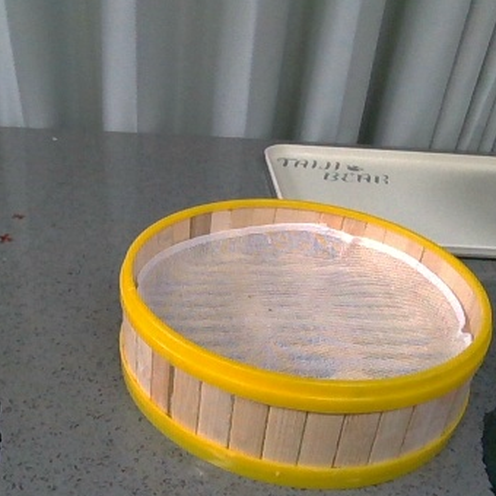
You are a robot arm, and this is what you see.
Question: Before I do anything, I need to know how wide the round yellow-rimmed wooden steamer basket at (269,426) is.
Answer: 7.9 in

